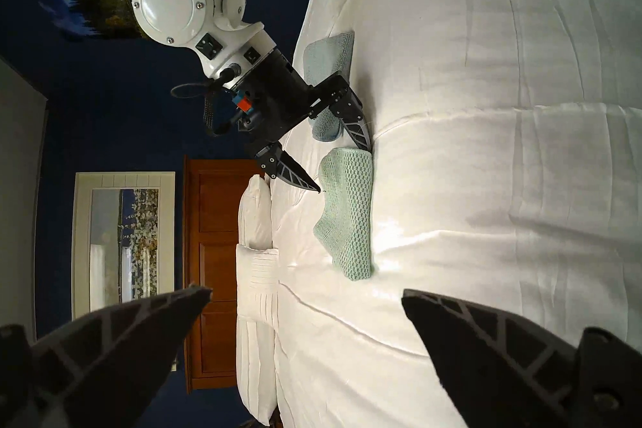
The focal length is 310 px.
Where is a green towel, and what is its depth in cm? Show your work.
Pixel: (341, 229)
Opposite edges: (342, 271), (344, 147)
Apparent span = √((344 − 342)² + (271 − 147)²) = 124 px
Physical span ≈ 15.5 cm
Depth = focal length × physical span / apparent span = 310 × 15.5 / 124 = 38.8 cm
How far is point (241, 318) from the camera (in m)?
1.548
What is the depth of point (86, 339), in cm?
6.6
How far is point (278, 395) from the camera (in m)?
1.424
